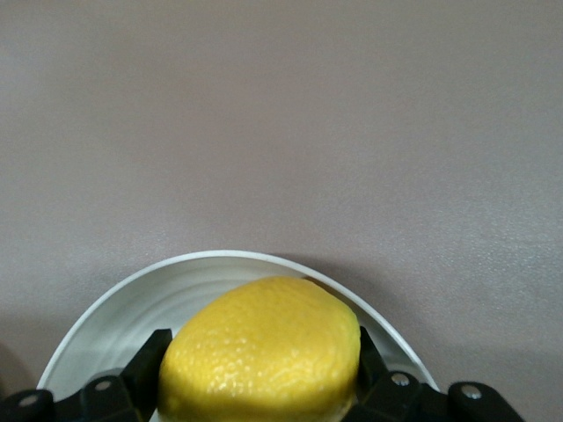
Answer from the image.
Of the two, the lemon near (264, 347) and the spot at pixel (500, 69), which one is farther back? spot at pixel (500, 69)
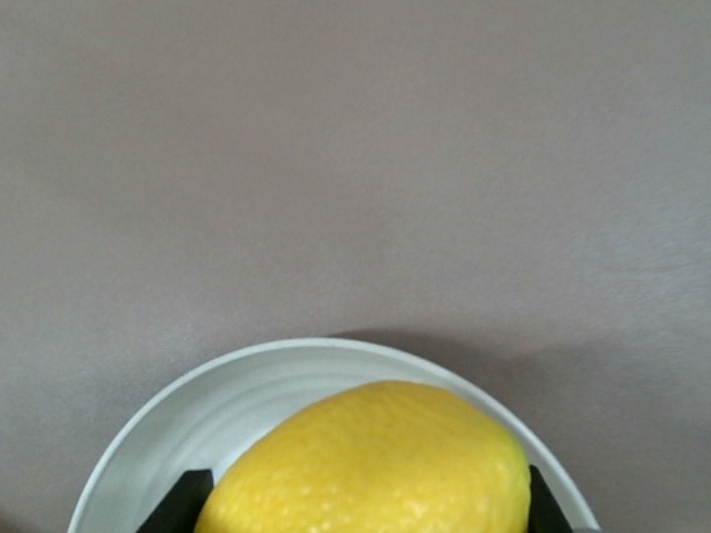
Of the two, the lemon near (368, 507) and the spot at pixel (85, 253), which one is farther back? spot at pixel (85, 253)
